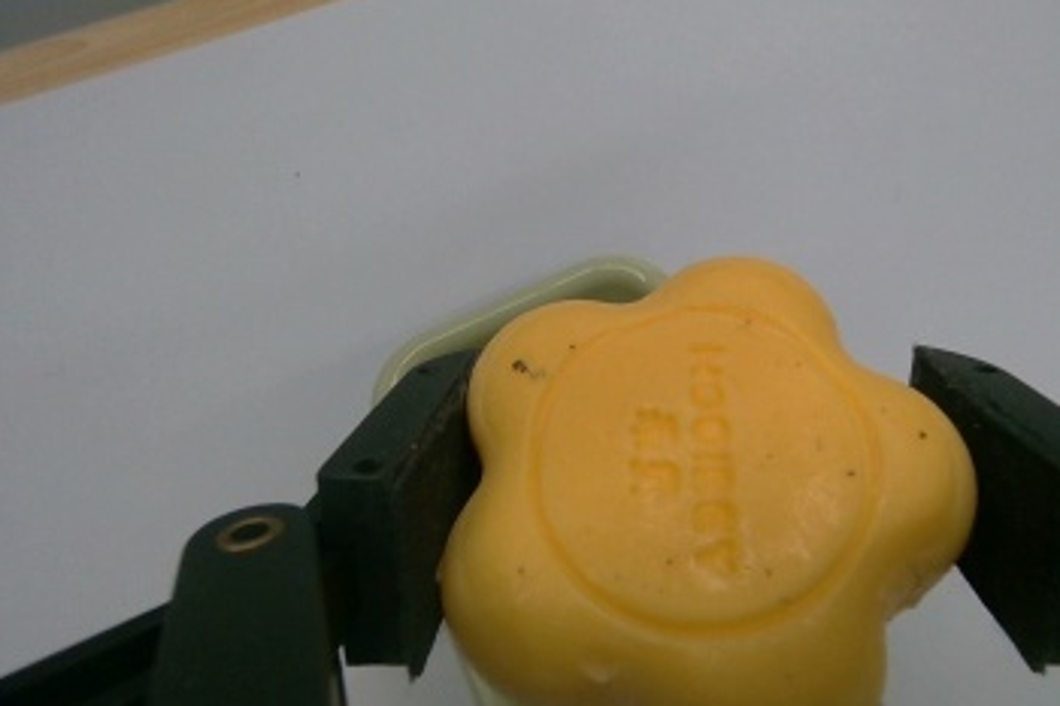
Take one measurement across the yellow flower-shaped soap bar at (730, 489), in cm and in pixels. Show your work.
Physical size ≈ 5.6 cm
Edge pixels: (480, 489), (973, 489)
Apparent size = 973 - 480 = 493 px
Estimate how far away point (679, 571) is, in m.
0.063
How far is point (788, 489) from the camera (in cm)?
6.7
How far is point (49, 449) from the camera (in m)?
0.194
